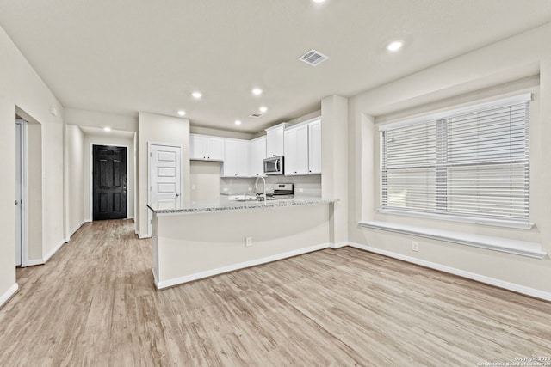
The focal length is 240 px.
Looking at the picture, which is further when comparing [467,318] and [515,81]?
[515,81]

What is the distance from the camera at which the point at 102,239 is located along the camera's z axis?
5.12 meters

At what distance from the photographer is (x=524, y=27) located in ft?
7.76

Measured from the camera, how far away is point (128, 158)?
7.78m

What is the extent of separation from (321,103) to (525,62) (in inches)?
102

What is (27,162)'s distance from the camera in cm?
332

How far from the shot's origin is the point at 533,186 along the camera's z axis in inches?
105

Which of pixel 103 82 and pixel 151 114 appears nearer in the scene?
pixel 103 82

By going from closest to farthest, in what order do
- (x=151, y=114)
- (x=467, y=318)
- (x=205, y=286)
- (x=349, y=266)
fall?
(x=467, y=318)
(x=205, y=286)
(x=349, y=266)
(x=151, y=114)

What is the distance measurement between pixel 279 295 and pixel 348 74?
294 centimetres

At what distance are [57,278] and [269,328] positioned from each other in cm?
281

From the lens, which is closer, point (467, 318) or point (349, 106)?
point (467, 318)

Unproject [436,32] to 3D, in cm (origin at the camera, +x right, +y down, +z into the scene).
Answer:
(158, -149, 241)

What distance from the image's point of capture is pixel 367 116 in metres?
4.16

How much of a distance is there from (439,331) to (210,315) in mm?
1876

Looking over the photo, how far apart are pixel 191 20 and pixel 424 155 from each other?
3.49 m

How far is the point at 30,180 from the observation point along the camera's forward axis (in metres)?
3.40

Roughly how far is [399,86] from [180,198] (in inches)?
186

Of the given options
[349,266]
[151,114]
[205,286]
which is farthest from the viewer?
[151,114]

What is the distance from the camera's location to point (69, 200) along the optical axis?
5.12 metres

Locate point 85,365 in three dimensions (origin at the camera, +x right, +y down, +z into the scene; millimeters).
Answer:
(-1215, 1168, 1566)

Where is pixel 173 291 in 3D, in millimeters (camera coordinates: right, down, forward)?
(-1093, 1162, 2623)

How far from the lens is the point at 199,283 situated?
9.32 feet
